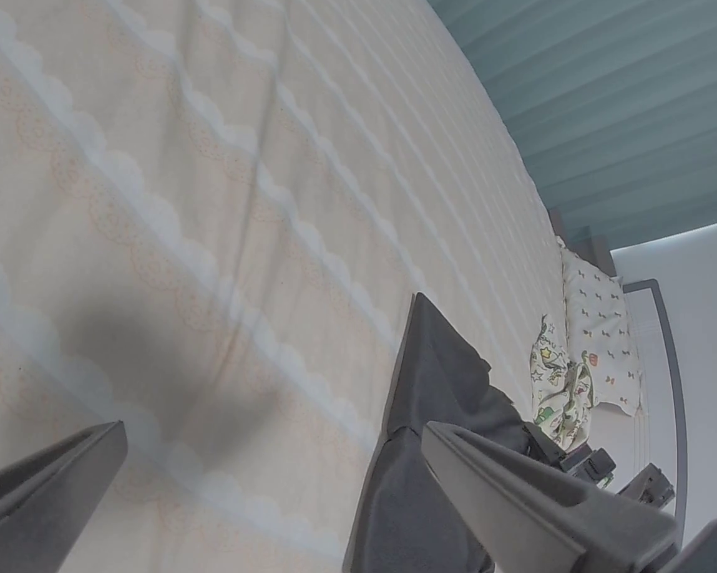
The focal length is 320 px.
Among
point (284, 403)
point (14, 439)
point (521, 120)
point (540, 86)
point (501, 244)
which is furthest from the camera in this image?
point (521, 120)

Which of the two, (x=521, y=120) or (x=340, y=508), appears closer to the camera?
(x=340, y=508)

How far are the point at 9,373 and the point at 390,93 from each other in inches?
17.14

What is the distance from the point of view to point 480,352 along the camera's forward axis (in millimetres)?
412

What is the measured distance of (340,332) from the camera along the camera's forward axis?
21.4 cm

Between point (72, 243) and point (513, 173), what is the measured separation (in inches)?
42.49

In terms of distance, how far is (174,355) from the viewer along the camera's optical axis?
0.126 m

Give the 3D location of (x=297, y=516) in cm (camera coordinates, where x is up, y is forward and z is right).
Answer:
(-13.0, 15.9, -2.7)

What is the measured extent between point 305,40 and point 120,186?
0.799ft

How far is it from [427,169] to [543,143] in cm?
144.9

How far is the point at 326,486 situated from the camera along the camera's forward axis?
0.591 feet

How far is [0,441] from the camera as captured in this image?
0.063m

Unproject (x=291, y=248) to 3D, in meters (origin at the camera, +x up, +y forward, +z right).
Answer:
(0.023, 0.193, -0.040)

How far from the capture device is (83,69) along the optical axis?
10.3 centimetres

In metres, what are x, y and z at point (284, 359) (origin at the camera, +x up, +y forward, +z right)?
(-0.041, 0.174, -0.040)

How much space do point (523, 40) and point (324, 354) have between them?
5.261ft

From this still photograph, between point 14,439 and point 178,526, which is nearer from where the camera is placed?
point 14,439

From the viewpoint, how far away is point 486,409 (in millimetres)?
347

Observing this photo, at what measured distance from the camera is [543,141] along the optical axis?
1446mm

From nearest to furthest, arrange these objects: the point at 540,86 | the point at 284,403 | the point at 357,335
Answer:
the point at 284,403, the point at 357,335, the point at 540,86

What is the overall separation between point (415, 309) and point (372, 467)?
0.132m

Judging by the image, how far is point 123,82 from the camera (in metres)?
0.121
